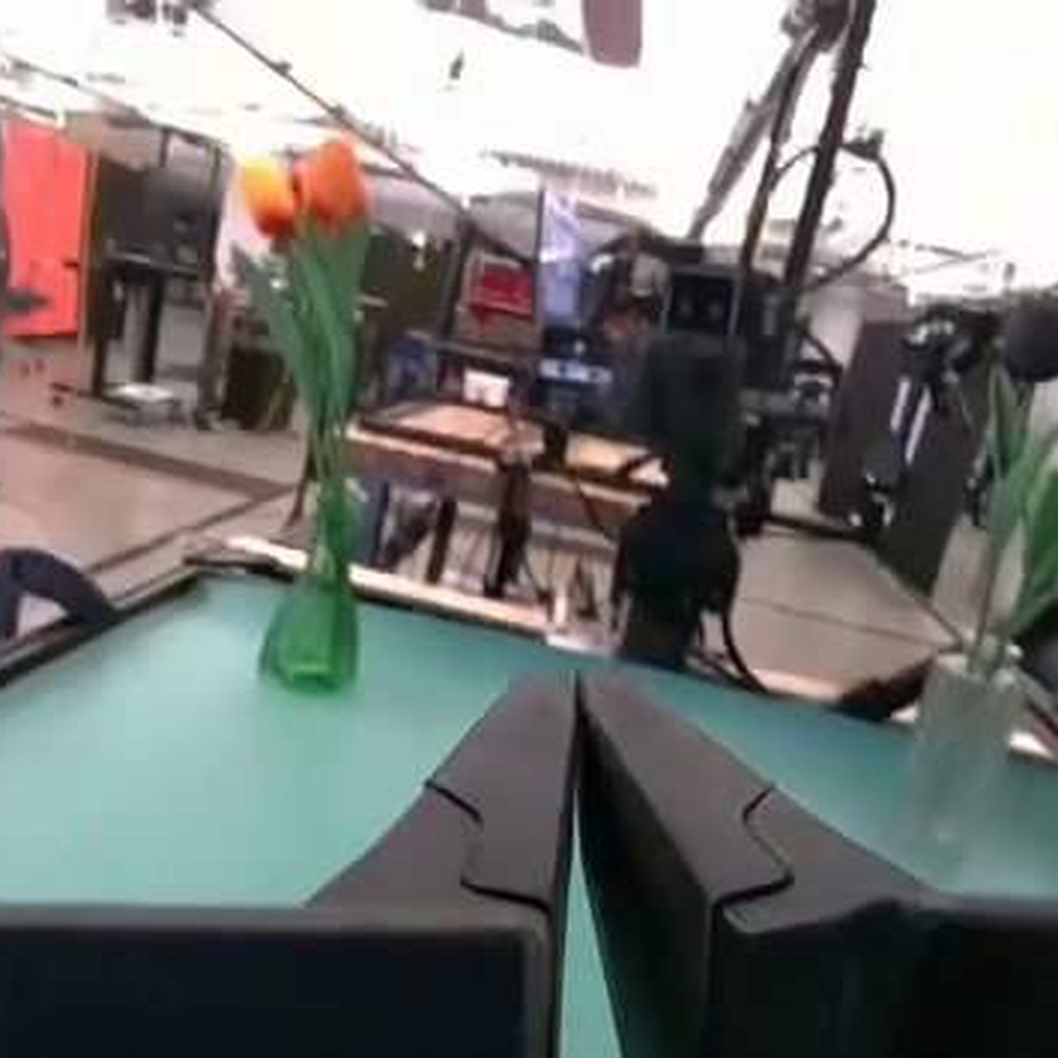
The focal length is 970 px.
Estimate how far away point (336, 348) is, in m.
0.583
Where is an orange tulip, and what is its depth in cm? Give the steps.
Position in the image: (267, 192)
Edge pixels: (251, 160), (288, 235)
Size in pixels = √((288 − 251)² + (235 − 160)²) = 84 px
Actual size ≈ 4.9 cm
Distance from the camera = focal length × actual size ÷ size in pixels = 970 × 4.9 ÷ 84 = 56.6 cm
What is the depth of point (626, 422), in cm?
56.1
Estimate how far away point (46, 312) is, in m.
5.028
